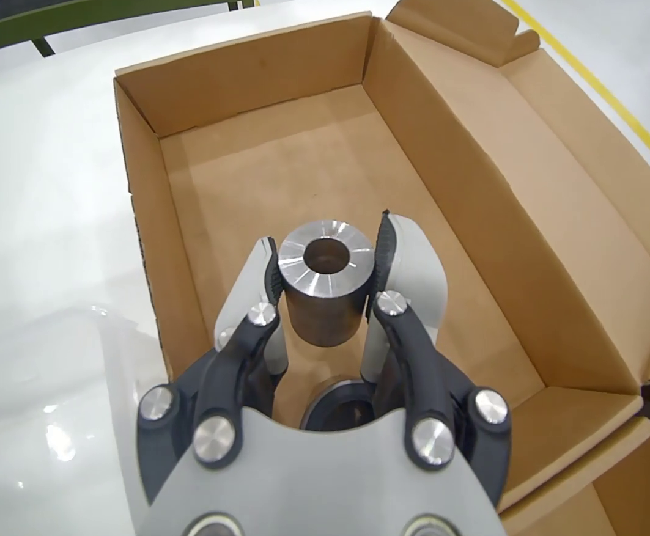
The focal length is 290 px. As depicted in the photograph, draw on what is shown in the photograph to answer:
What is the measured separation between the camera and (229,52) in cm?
20.5

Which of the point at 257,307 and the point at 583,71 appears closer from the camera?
the point at 257,307

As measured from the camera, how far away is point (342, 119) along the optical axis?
0.259m

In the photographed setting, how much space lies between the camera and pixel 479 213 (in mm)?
195

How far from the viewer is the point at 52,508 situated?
17.7cm

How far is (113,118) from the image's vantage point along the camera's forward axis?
0.867 feet

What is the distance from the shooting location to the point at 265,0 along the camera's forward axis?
120.4 cm

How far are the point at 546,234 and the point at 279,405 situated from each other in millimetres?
193

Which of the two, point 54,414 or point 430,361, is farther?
point 54,414

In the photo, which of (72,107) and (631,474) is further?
(72,107)

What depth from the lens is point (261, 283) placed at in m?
0.105

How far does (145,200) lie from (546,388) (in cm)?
28.7

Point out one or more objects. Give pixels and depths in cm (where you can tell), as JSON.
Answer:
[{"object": "dark ring", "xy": [338, 407]}, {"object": "steel sleeve", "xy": [325, 287], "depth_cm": 10.9}]

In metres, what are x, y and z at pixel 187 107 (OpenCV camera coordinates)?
(-0.115, -0.133, 0.232)

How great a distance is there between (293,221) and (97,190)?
169mm

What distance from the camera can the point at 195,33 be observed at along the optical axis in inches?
11.82

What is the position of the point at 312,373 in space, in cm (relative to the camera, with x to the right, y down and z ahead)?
(-0.8, 6.9, 19.8)

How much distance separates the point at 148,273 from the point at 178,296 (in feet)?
0.095
